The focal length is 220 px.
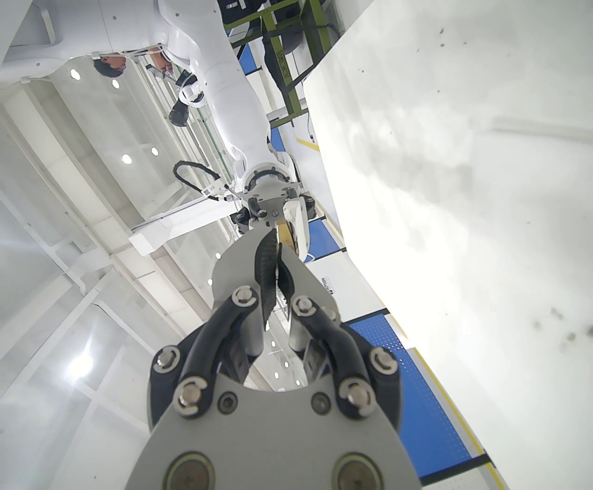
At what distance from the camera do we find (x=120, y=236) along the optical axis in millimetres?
3426

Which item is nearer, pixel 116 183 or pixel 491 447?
pixel 491 447

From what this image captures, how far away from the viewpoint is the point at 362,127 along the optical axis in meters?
0.357

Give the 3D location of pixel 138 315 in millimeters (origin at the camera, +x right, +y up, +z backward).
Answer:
(-2350, -1127, -3602)

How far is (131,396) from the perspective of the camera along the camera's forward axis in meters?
2.937

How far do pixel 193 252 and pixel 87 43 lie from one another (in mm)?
4969

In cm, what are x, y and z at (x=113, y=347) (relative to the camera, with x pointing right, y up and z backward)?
(-230.7, -138.3, -294.9)

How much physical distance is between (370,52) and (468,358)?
41.4 centimetres

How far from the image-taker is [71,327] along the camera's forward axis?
249.1 centimetres

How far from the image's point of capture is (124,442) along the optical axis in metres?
2.589

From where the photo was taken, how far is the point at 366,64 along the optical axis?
0.901ft

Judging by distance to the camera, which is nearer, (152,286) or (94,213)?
(94,213)

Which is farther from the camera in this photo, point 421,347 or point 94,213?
point 94,213

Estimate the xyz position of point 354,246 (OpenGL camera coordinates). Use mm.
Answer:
(237, 5, -707)

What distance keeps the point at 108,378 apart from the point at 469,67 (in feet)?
12.958

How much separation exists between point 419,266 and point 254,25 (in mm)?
2145

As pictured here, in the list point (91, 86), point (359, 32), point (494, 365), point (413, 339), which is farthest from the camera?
point (91, 86)

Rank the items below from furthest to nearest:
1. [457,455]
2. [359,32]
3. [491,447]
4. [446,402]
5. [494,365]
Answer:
1. [446,402]
2. [457,455]
3. [491,447]
4. [359,32]
5. [494,365]

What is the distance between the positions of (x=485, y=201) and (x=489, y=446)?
374 millimetres

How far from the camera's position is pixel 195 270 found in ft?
16.125

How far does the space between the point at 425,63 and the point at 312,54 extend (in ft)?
6.399

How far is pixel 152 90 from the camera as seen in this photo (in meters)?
4.419

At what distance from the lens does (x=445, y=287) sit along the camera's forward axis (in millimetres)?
286
